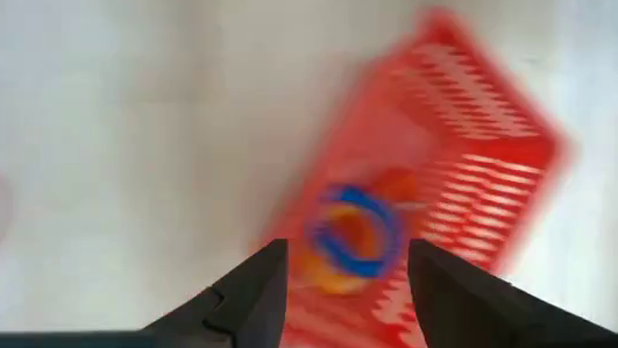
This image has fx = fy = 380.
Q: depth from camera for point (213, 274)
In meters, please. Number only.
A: 0.196
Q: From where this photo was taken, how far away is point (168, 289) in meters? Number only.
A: 0.190
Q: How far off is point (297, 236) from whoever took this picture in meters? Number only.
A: 0.206
